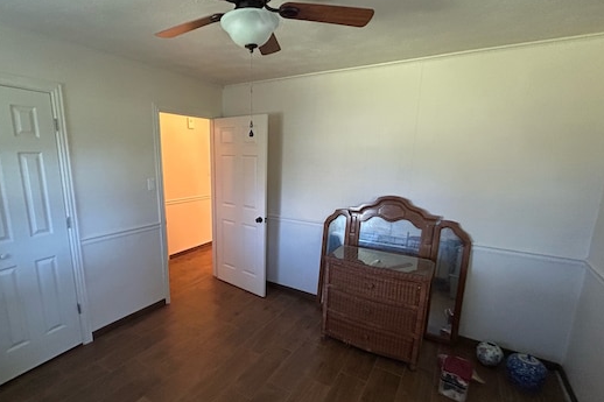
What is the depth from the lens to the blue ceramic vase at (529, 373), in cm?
191.0
